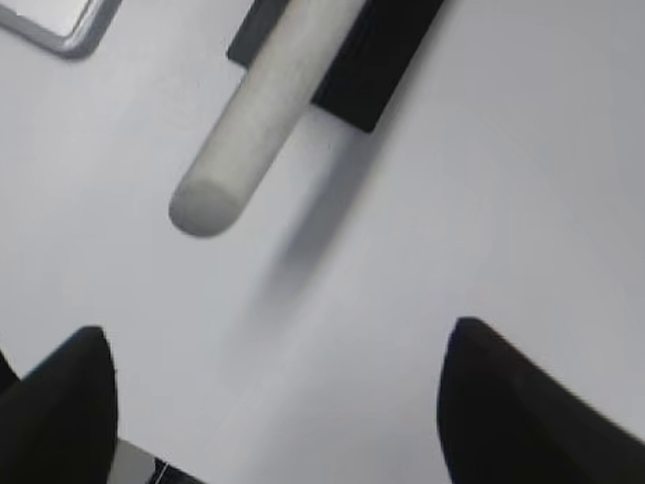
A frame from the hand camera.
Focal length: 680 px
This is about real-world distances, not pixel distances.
**Question:** Let me check the distance from the spot at (490, 107) to the spot at (151, 119). No need to be exact.
**Answer:** They're about 159 millimeters apart.

**Question:** Say how far the spot at (7, 76) is from the spot at (384, 44). No need to be exact.
**Answer:** Around 175 millimeters, point to point.

**Question:** For this image, determine the depth of the spot at (490, 107). No need to be exact.
**Answer:** About 329 millimeters.

**Question:** Could you estimate how far the spot at (189, 337) is from the camera? No need to be exact.
**Answer:** That's 322 millimeters.

**Question:** From the viewpoint of this shot, is the spot at (151, 119) under 600 millimeters away? Yes or no?
**Answer:** Yes

**Question:** Could you work out the distance between the spot at (189, 337) and the spot at (431, 344)? No need to be exact.
**Answer:** It's about 115 millimeters.

**Question:** Need depth of the spot at (378, 231) from the camera. No need to be exact.
**Answer:** Depth: 327 millimeters.

**Question:** The spot at (384, 44) is how far from the camera? No need to be exact.
**Answer:** The camera is 321 millimeters from the spot at (384, 44).

